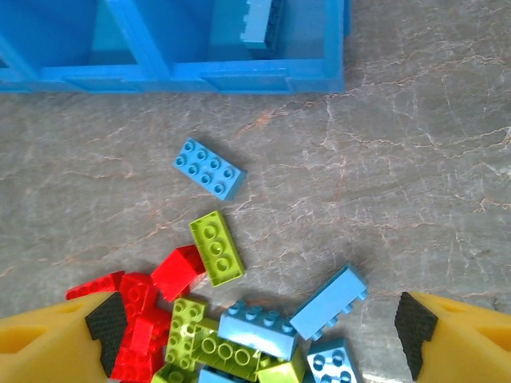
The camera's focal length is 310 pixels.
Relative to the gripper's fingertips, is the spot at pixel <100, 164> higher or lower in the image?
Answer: The spot at pixel <100, 164> is higher in the image.
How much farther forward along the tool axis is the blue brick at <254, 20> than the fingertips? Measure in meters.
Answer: Still 0.233m.
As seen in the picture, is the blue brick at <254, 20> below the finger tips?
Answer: No.
